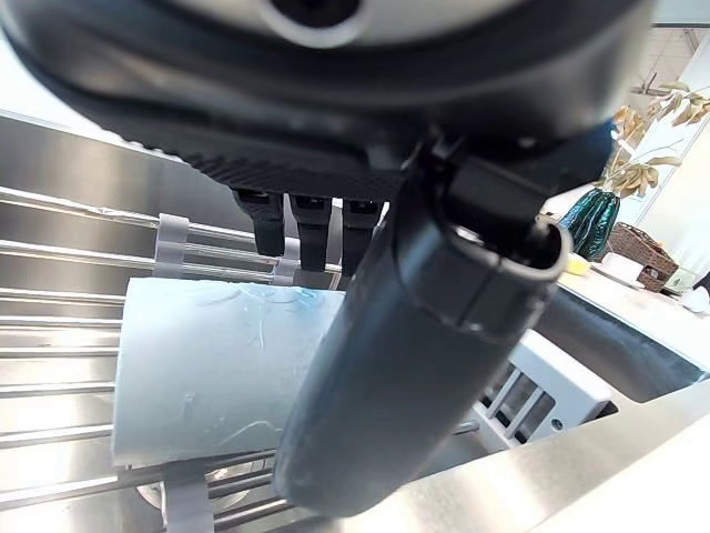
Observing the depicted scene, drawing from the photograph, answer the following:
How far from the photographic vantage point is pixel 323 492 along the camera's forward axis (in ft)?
0.28

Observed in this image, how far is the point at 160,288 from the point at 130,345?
0.084 feet

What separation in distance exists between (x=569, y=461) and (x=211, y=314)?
0.17 metres

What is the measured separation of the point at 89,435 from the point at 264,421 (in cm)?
6.3

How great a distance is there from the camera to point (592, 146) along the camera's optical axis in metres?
0.06

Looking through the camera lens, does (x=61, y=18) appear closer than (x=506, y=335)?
Yes

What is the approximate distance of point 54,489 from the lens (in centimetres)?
9.3

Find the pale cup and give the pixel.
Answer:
(212, 372)

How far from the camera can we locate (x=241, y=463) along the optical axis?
109mm

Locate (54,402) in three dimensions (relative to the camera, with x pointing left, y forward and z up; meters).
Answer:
(0.166, 0.175, -0.065)

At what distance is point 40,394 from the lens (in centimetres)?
13.1

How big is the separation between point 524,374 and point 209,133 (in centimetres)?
26.5

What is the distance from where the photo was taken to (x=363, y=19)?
0.130ft

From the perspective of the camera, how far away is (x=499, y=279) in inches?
2.25

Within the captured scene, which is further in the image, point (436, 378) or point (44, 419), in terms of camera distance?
point (44, 419)

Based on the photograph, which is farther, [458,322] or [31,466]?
[31,466]

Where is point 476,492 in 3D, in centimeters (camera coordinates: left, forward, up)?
(-4.0, 12.8, -8.1)

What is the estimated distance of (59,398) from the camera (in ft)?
0.58
